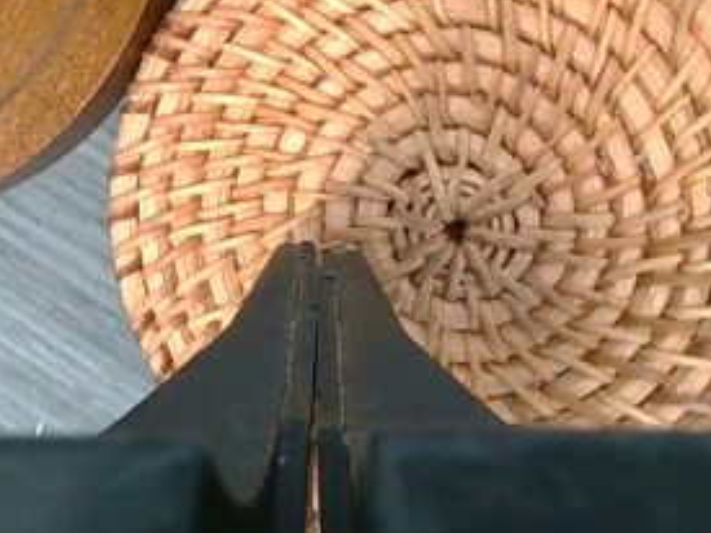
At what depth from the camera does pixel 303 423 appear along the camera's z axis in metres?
0.085

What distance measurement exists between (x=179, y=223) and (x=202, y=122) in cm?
1.6

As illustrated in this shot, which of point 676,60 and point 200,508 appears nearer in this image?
point 200,508

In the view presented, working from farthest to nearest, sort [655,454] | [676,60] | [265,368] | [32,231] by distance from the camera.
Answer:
[32,231]
[676,60]
[265,368]
[655,454]

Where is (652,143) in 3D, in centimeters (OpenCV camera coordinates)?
(4.2, -1.7, 14.3)

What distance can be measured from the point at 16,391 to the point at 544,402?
0.087 meters

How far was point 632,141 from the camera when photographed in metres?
0.144

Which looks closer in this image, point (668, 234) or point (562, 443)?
point (562, 443)

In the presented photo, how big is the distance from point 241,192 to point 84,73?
0.031 m

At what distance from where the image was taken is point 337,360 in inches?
3.93

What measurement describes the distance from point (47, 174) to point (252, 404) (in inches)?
3.68

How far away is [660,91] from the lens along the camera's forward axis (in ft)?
0.466

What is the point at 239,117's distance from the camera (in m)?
0.153

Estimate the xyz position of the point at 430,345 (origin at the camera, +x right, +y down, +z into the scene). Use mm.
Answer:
(11, 11, 152)

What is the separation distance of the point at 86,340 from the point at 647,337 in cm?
8.9

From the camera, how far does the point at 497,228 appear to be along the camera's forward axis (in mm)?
149

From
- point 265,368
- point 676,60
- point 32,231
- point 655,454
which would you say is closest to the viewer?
point 655,454

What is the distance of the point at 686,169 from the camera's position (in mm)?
143

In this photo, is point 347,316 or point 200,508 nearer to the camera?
point 200,508

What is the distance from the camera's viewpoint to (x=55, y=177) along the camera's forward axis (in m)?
0.167

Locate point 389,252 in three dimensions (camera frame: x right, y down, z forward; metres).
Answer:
(0.005, -0.002, 0.152)

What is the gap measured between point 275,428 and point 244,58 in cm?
8.3

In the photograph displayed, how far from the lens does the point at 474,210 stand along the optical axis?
0.488ft
